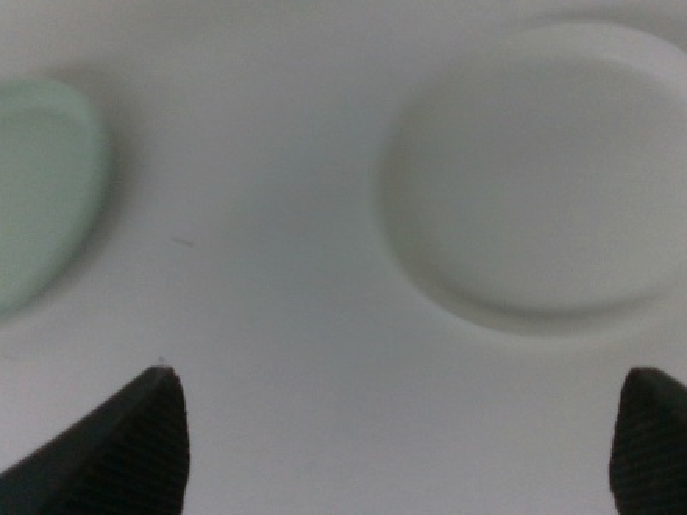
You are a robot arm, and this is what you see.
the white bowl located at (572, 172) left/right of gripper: right
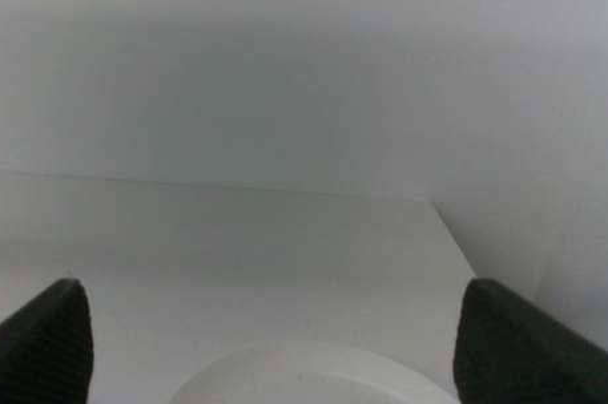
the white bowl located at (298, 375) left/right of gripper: right
